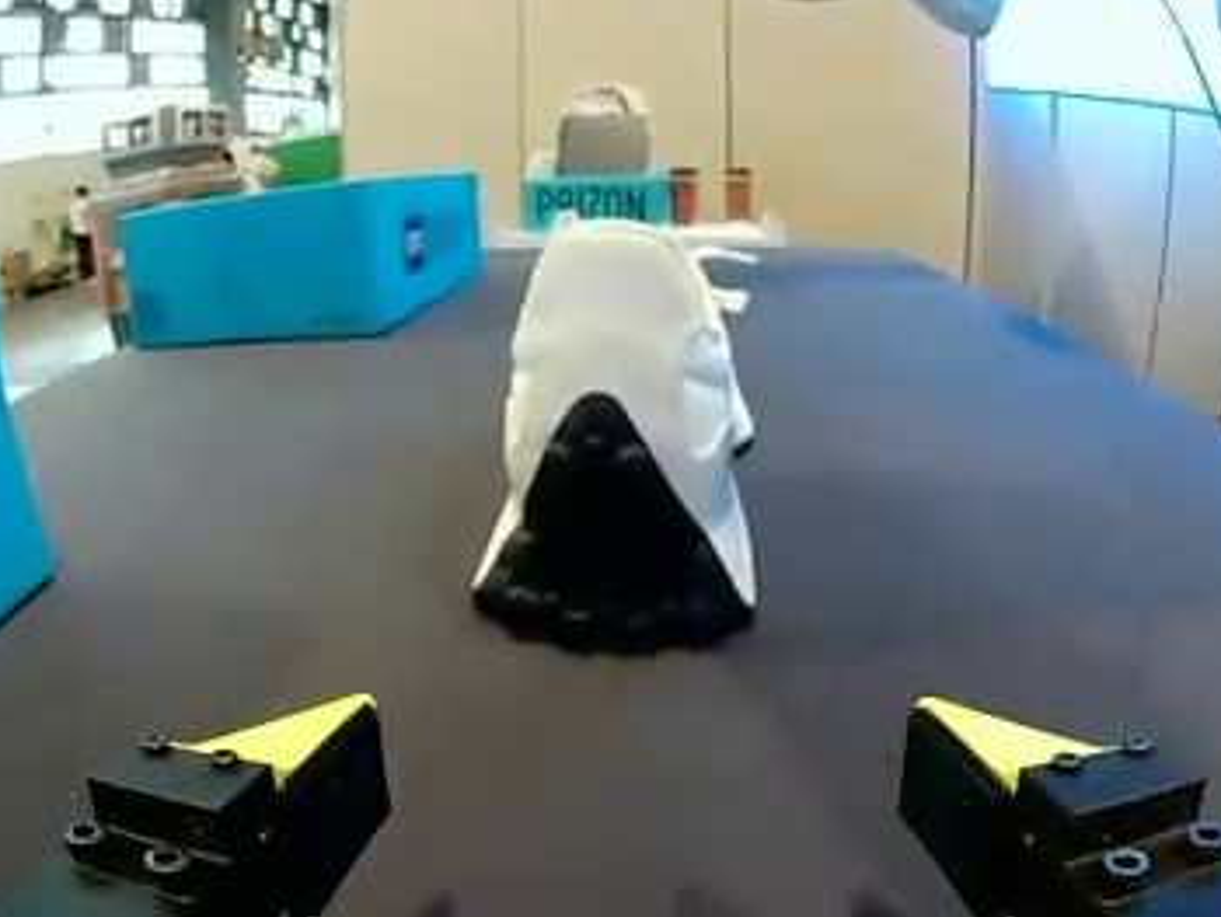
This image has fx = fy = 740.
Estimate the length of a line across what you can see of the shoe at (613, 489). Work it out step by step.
True span ≈ 12.5 cm
Opposite edges: (613, 221), (613, 650)
Span in pixels = 650 - 221 = 429 px
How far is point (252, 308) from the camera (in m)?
0.614
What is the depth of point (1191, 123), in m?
1.898
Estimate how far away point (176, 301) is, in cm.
61.2
